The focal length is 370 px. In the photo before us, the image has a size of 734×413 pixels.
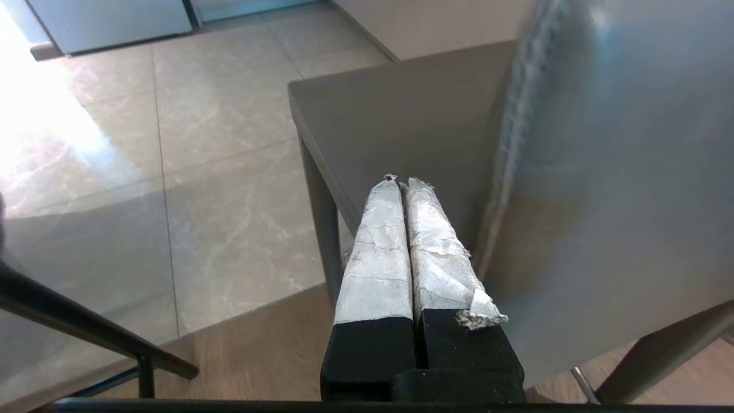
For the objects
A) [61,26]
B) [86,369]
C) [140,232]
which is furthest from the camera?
[61,26]

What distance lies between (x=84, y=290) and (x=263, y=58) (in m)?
1.340

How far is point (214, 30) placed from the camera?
2.090m

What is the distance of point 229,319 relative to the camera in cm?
91.6

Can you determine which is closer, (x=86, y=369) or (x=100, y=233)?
(x=86, y=369)

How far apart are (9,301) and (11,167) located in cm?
129.1

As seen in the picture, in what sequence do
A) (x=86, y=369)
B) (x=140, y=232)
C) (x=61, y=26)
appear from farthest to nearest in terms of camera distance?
(x=61, y=26) → (x=140, y=232) → (x=86, y=369)

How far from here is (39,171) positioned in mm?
1298

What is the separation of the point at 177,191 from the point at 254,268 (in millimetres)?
437

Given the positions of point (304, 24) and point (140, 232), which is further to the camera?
point (304, 24)

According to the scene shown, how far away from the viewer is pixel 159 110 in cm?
155.1

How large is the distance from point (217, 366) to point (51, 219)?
30.69 inches

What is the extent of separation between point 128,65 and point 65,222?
3.490ft

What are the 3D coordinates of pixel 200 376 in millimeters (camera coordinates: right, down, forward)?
(-374, 370, 828)

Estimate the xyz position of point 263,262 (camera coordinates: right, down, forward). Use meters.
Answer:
(-0.287, 0.142, 1.029)

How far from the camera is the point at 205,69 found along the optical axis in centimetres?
178.6

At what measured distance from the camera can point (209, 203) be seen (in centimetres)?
118.2

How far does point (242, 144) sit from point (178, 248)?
1.605 feet

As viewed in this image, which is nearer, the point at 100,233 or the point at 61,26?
the point at 100,233

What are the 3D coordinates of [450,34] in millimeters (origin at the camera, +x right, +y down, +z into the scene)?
(266, -563, 1182)

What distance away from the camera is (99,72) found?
5.867 ft

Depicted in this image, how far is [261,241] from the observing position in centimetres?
107.9

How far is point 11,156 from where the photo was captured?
1354 mm
